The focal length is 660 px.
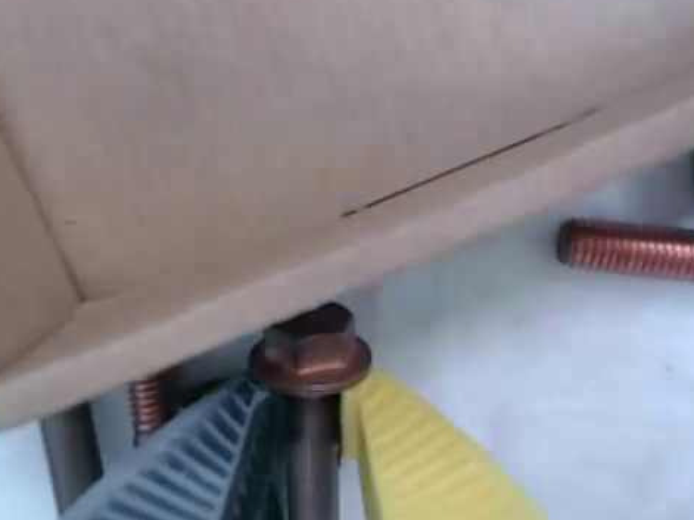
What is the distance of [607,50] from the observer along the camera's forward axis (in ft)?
0.415

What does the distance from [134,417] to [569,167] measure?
3.73 inches

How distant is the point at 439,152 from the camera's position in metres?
0.129

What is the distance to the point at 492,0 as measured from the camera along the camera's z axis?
4.93 inches

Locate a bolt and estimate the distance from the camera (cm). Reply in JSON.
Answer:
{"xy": [311, 351], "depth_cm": 11.0}

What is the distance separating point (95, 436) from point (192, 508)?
0.060 meters

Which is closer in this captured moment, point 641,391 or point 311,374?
point 311,374

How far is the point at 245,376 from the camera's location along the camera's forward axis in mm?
118

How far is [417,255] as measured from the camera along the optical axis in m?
0.089

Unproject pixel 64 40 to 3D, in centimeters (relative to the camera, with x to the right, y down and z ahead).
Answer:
(-5.5, -4.2, 12.9)

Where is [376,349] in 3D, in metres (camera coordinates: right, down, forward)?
(0.006, 0.018, 0.136)

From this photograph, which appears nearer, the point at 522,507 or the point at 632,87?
the point at 522,507

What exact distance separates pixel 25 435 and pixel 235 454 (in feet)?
0.226

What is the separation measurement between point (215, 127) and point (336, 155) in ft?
0.080

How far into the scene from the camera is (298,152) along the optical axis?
13.0 centimetres

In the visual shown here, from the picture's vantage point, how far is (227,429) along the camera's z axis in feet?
0.345

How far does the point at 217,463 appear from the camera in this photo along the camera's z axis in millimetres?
98

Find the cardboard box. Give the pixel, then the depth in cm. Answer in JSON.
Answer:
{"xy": [307, 71], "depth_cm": 12.8}

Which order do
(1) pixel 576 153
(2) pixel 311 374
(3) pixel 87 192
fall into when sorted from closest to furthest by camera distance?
(1) pixel 576 153 → (2) pixel 311 374 → (3) pixel 87 192
